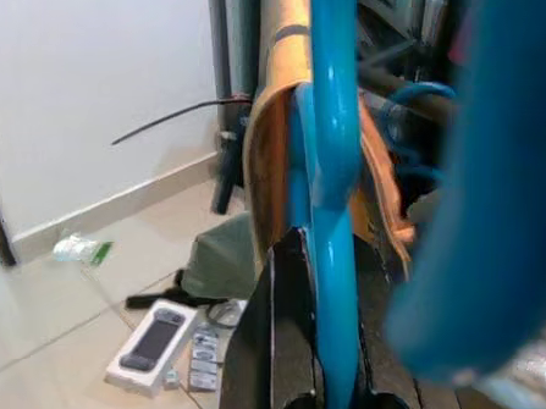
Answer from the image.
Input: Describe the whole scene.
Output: Glossy blue tubes and a dark gripper-like part fill the foreground, with a curved orange-tan piece behind them. On the pale tiled floor to the left are a white box, a crumpled wrapper with some green on it, a grey-green item and some small packaging. A plain white wall with a skirting board is behind, and the right side is cluttered with dark and blue items.
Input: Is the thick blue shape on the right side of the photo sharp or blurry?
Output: Blurry and out of focus
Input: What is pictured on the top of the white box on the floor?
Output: A dark, elongated device
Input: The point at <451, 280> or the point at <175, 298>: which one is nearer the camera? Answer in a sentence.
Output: Looking at the point at <451, 280> and the point at <175, 298>, what sits nearer the lens is the point at <451, 280>.
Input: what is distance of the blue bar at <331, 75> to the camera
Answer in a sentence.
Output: The blue bar at <331, 75> is at a depth of 7 cm.
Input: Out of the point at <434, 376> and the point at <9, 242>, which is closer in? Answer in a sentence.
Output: In this photo, of the point at <434, 376> and the point at <9, 242>, the one closer to the camera is the point at <434, 376>.
